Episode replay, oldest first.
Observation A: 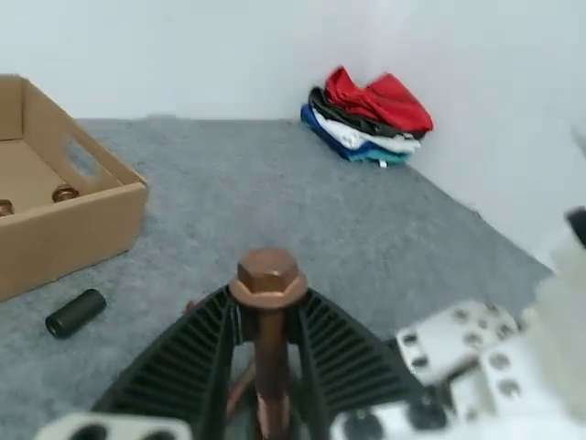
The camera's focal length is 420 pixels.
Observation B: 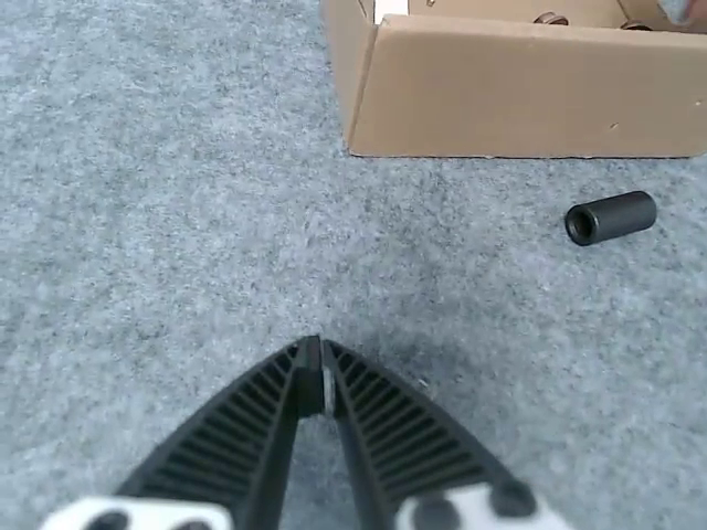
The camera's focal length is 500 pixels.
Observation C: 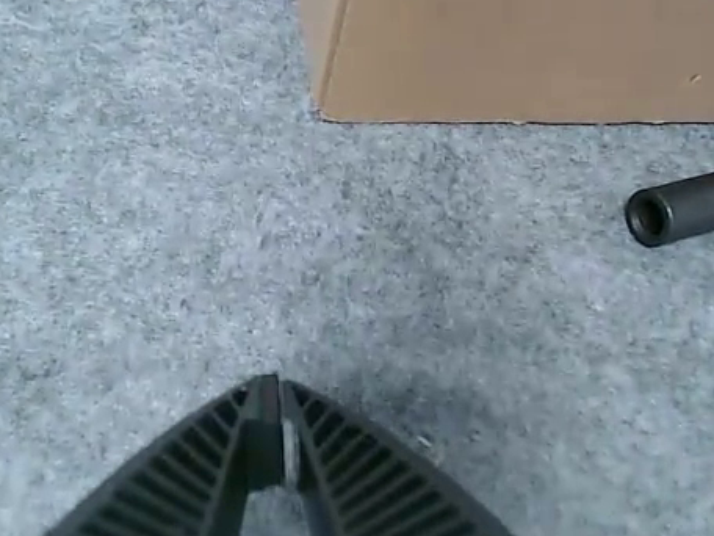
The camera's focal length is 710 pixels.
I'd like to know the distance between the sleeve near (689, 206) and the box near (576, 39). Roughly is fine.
0.06 m

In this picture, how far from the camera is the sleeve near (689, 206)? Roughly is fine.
0.22 m

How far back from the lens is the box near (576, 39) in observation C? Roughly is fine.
0.21 m

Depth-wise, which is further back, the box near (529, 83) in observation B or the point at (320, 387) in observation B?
the box near (529, 83) in observation B

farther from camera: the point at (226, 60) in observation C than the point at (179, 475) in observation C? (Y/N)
Y

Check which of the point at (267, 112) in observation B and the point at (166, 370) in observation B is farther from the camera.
the point at (267, 112) in observation B

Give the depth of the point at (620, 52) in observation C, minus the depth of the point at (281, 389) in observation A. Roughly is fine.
0.07 m

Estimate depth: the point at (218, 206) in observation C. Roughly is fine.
0.20 m

